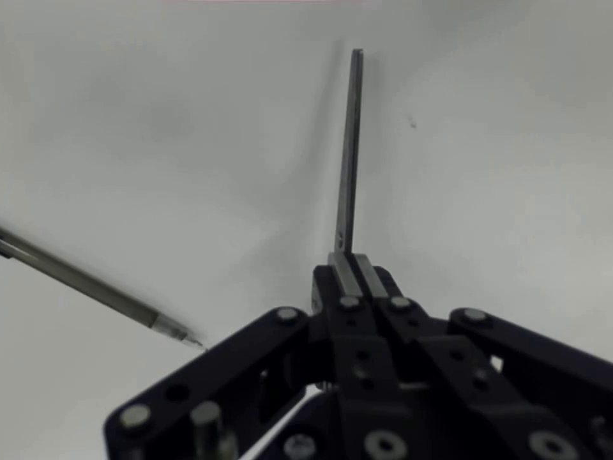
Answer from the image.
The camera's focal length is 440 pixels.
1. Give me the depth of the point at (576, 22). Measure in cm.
Approximately 15.8 cm.
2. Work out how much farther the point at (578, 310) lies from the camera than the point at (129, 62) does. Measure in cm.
5.1 cm farther.
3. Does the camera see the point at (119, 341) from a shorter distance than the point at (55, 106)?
Nope
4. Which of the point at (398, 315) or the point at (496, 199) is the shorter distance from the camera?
The nearer one is the point at (398, 315).
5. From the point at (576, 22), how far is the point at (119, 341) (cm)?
~23.8 cm
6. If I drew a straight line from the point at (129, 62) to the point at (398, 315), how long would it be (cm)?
About 13.3 cm, straight-line.
